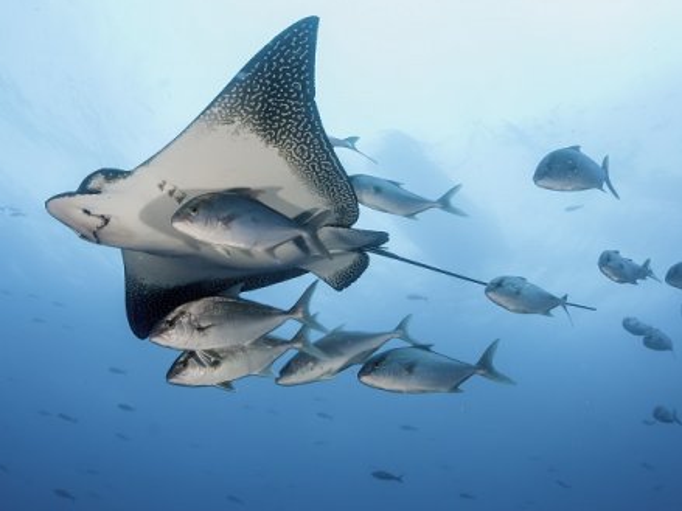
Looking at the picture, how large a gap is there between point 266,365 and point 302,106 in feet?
6.05

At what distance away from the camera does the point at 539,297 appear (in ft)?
19.9

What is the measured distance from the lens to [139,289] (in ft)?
13.1

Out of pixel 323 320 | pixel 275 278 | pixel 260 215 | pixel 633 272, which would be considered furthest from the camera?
pixel 323 320

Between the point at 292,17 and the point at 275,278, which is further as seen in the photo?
the point at 292,17

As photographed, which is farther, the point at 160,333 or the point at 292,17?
the point at 292,17

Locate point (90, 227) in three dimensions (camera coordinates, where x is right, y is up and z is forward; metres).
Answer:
(-1.43, 0.16, 2.97)

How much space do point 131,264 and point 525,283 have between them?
13.9 ft

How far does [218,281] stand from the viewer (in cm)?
405

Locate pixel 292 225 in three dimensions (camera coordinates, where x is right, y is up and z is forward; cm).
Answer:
(-25, 15, 273)

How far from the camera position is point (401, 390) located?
4.35 metres

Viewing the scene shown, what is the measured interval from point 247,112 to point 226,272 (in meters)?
1.48

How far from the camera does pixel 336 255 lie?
3.59 meters

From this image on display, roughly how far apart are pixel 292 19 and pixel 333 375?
1342cm

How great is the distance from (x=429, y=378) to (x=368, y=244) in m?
1.63

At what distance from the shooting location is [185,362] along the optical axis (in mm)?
3408

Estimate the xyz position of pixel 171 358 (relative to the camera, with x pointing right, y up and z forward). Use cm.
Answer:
(-1422, -862, 4422)

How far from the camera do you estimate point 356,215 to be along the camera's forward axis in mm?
3283

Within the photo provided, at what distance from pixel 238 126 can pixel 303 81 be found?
413 mm

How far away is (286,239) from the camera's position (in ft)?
9.15

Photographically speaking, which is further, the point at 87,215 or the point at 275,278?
the point at 275,278

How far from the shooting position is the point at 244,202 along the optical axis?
2642 mm

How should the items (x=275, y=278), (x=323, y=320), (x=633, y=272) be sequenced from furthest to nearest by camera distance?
(x=323, y=320)
(x=633, y=272)
(x=275, y=278)
